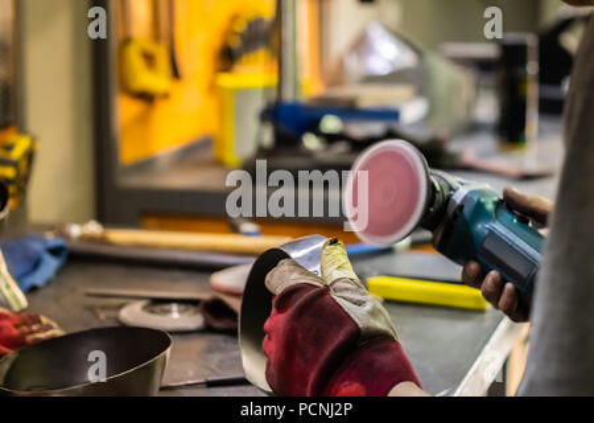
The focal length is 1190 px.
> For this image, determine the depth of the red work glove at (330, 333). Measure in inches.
50.3 in
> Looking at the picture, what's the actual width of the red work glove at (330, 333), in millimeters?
147 mm
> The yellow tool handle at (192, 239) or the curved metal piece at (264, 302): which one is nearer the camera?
The curved metal piece
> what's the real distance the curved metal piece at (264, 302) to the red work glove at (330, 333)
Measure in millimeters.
203 mm
